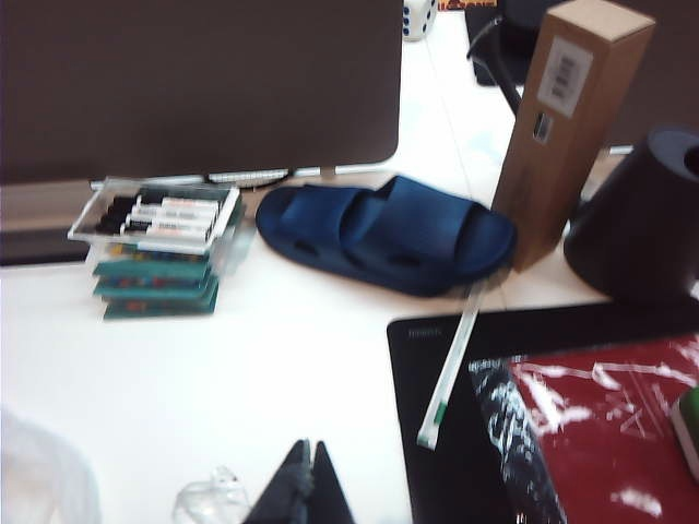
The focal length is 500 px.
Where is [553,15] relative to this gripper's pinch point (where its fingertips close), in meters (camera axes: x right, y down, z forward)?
(0.173, -0.240, 0.318)

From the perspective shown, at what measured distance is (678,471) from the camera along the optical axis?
449mm

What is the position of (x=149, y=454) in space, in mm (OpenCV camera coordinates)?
(-200, 189, 484)

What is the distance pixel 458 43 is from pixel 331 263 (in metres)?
0.605

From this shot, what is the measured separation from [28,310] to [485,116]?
0.705m

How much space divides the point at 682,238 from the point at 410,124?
43.7 centimetres

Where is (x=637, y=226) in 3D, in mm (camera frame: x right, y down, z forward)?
(290, -35, 515)

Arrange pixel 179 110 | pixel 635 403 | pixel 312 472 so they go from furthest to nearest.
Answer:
pixel 179 110
pixel 635 403
pixel 312 472

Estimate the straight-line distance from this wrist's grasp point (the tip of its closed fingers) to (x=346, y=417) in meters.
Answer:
0.422

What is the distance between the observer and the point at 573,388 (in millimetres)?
504

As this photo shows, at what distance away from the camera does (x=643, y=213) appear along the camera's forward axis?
1.651ft

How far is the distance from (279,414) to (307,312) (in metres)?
0.124

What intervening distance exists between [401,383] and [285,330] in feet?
0.478

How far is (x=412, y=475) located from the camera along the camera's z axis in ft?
1.511

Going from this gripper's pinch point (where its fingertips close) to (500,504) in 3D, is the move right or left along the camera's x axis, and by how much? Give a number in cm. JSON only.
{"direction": "right", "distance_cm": 13.7}

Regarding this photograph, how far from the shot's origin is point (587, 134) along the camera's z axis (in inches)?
18.46

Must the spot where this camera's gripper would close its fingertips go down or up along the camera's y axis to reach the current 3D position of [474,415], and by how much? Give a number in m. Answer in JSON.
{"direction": "down", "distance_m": 0.116}

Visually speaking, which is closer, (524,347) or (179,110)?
(524,347)

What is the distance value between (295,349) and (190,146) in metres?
0.319

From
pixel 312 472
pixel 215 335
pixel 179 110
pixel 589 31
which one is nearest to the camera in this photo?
pixel 312 472

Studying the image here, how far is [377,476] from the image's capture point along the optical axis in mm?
463

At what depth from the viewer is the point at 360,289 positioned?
60.0cm

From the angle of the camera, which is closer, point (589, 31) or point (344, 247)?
point (589, 31)

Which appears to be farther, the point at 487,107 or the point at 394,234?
the point at 487,107

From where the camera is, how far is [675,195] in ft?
1.552

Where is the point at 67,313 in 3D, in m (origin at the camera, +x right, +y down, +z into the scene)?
(-0.342, 0.063, 0.593)

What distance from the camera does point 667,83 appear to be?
60.2cm
